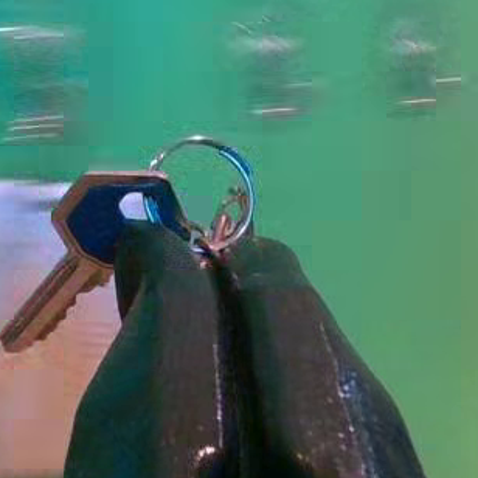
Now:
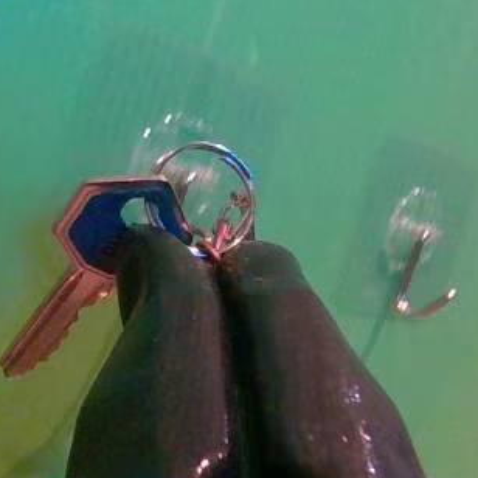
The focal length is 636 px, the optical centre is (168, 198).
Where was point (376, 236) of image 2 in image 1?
[388, 57]
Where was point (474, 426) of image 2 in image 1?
out of view
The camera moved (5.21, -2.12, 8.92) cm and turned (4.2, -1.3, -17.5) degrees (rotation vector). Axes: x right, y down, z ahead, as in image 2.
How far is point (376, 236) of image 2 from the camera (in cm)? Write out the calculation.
Same point in image 1: (388, 57)
Lens distortion: small
With the camera's turn undone = (388, 57) rotated by (-4.2, 1.3, 17.5) degrees = (427, 178)
Disparity in y = 178 − 236 = -58 px
Pixels from centre = 178 − 198 = -20 px
Depth = (focal length × move down − pixels from centre × move ahead) / disparity = (636 × (-2.12) − (-20) × 8.92) / (-58) = (-1348.32 − (-178.4)) / (-58) = -1169.92 / (-58) = 20.2 cm
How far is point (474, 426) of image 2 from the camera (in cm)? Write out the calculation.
Same point in image 1: out of view, so can't triangulate
Depth ≈ 25.5 cm
